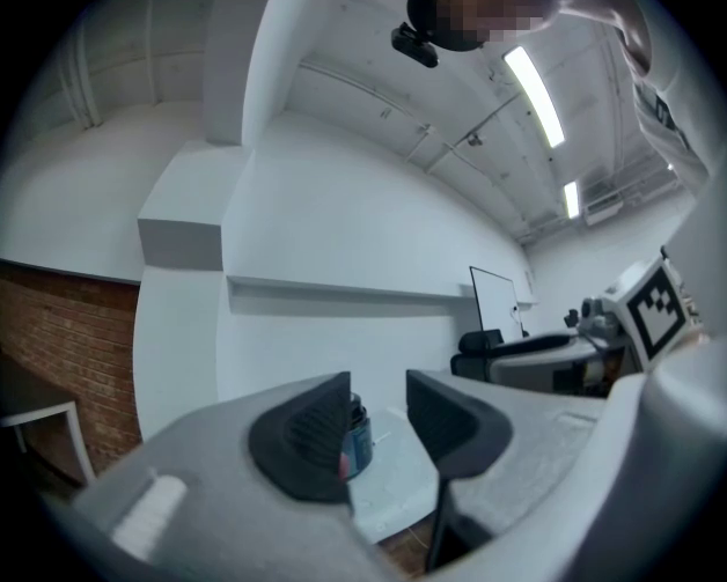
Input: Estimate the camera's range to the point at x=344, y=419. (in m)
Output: Roughly 0.093 m
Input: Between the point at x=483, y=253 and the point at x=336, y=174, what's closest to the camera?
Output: The point at x=336, y=174
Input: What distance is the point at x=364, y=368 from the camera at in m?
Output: Roughly 0.977 m
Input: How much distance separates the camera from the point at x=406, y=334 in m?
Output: Roughly 1.176 m
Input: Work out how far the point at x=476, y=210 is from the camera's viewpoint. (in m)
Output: Roughly 2.124 m
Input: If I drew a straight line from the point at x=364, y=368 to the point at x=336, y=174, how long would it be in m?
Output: Roughly 1.289 m
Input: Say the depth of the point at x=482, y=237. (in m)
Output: Roughly 1.919 m
